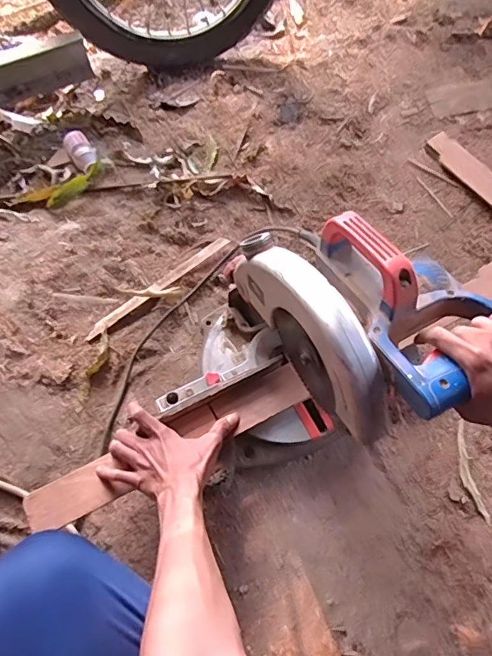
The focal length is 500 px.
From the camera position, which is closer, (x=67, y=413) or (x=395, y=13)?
(x=67, y=413)

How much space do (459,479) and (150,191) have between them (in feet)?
2.132

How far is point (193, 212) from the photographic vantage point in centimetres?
84.0

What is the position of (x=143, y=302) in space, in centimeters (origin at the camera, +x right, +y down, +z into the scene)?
(-15.6, -3.8, 76.8)

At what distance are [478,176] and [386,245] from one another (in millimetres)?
473

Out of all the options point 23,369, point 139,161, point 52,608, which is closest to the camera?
point 52,608

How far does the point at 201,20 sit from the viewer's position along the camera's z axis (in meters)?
1.015

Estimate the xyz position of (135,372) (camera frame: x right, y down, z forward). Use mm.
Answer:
(-162, 65, 736)

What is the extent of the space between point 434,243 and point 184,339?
43.9 centimetres

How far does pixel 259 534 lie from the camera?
66.2 centimetres

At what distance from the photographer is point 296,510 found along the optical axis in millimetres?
675

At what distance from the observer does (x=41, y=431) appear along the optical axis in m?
0.689

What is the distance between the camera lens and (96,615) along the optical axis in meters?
0.364

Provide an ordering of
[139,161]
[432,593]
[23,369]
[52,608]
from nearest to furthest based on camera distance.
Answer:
[52,608], [432,593], [23,369], [139,161]

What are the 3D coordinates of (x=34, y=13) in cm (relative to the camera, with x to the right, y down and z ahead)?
(-45.9, -68.1, 109.2)

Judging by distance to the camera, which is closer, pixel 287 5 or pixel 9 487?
pixel 9 487

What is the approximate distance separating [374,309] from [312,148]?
481 millimetres

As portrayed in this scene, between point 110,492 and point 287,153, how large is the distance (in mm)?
627

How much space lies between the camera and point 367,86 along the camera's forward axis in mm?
948

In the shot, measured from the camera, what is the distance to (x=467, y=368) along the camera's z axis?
453 millimetres

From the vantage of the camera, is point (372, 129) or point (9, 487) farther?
point (372, 129)

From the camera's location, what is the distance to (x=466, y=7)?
1.024 meters

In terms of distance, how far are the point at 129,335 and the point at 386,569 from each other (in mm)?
477
